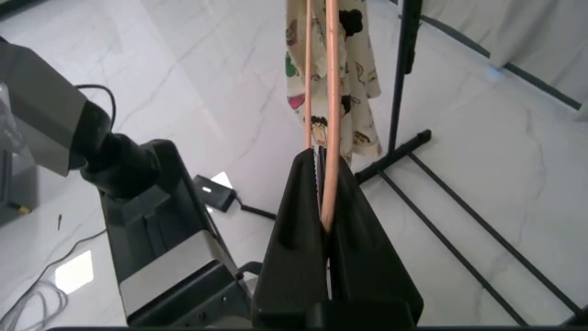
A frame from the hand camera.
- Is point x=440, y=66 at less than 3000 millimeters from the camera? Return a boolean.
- True
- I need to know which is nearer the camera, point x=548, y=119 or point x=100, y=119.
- Point x=100, y=119 sits closer.
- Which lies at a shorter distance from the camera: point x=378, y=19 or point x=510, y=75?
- Point x=510, y=75 is closer.
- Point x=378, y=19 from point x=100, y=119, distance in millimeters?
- It comes to 1667 millimeters.
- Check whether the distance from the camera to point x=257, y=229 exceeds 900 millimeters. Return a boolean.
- True
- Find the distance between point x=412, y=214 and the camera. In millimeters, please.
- It's roughly 1070 millimeters from the lens.
